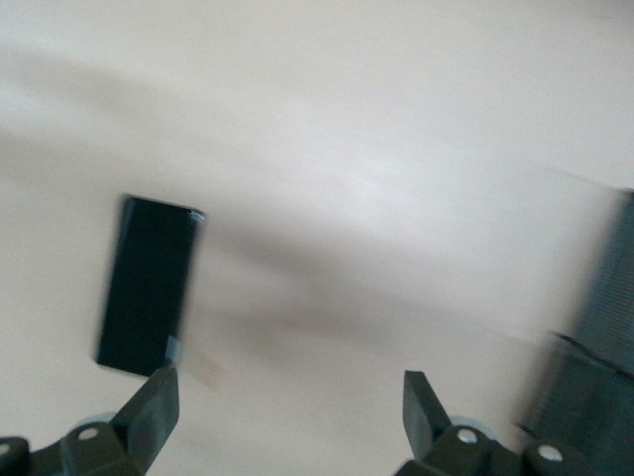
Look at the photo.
**Question:** How about the longer black slab phone, does it exceed 30 millimeters across? (yes/no)
**Answer:** Yes

**Question:** Estimate the physical length of the longer black slab phone from the picture.
**Answer:** I'd put the longer black slab phone at 156 millimeters.

**Question:** what is distance of the longer black slab phone to the camera
**Answer:** 342 millimeters.

